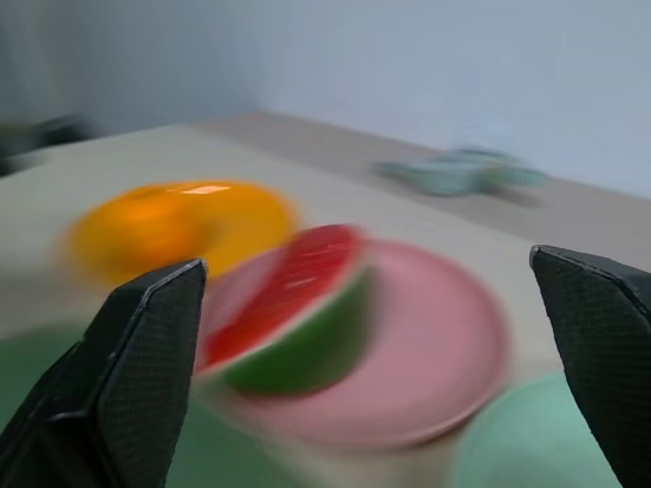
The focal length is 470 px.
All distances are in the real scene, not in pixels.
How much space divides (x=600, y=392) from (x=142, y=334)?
2.90 inches

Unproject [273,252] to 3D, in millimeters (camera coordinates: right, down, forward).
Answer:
(-39, 6, 353)

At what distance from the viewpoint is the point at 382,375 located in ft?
0.89

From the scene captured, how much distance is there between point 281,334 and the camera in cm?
23.4

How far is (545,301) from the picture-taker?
0.10 meters

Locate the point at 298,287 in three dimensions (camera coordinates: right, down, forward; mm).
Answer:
(-15, 25, 269)

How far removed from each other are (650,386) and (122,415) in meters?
0.07

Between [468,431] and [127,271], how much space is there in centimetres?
27.1

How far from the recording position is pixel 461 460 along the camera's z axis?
0.20 m

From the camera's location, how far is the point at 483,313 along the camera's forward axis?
0.31 m

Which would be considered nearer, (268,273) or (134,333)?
(134,333)

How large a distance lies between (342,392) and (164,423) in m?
0.19

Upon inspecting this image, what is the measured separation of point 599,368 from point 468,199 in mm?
459

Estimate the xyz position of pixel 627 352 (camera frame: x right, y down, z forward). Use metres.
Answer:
(0.045, 0.016, 0.070)

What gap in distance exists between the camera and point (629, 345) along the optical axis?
0.07m

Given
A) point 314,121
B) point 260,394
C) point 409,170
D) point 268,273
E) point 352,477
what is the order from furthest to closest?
point 314,121, point 409,170, point 268,273, point 260,394, point 352,477

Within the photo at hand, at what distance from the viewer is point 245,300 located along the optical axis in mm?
293

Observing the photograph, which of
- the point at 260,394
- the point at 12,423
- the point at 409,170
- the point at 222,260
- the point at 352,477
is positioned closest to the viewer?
the point at 12,423

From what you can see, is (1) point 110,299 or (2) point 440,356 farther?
(2) point 440,356

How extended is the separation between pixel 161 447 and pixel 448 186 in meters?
0.50

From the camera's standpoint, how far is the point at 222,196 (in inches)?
18.79

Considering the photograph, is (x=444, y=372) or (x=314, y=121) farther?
(x=314, y=121)

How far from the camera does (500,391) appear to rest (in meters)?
0.26
